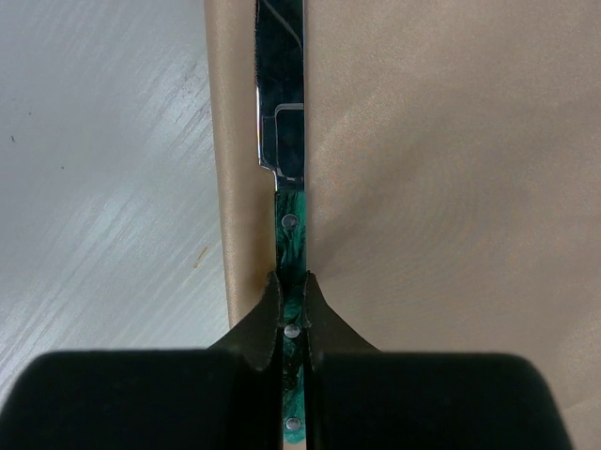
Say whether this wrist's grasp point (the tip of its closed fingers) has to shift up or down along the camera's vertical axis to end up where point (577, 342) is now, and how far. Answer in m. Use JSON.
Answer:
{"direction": "down", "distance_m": 0.031}

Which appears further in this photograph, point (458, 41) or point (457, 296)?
point (457, 296)

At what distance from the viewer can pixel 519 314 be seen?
0.158 metres

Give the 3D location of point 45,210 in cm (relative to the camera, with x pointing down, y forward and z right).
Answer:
(-0.6, 14.8, -10.3)

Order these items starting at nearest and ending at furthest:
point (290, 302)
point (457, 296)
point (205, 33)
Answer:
1. point (290, 302)
2. point (205, 33)
3. point (457, 296)

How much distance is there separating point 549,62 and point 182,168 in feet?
0.468

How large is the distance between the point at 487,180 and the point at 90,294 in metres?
0.172

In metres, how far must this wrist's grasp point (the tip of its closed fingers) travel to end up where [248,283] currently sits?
0.019

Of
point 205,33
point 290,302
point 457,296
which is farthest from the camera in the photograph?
point 457,296

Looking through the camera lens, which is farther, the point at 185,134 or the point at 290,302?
the point at 185,134

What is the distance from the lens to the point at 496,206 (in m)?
0.146

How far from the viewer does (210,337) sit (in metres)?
0.162

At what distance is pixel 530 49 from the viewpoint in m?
0.132

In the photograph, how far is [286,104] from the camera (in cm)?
13.2

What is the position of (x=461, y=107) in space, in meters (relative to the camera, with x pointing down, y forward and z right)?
(-0.045, 0.137, 0.061)

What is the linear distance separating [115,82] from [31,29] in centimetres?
3.4

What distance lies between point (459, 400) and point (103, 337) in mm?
169

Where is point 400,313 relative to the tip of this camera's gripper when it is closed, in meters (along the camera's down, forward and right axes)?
(0.017, 0.009, 0.046)

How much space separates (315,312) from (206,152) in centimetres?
7.8

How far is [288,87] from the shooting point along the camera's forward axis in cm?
13.1

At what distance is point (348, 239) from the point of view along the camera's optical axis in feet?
0.492

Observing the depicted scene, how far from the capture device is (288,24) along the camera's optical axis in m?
0.126

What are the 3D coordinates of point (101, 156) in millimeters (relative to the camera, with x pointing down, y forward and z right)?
(-27, 142, -77)

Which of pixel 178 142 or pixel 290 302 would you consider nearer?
pixel 290 302

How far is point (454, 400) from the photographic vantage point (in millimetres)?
31

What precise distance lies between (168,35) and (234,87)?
31mm

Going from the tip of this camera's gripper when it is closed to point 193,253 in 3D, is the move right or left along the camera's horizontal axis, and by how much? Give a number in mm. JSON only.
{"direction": "left", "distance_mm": 42}
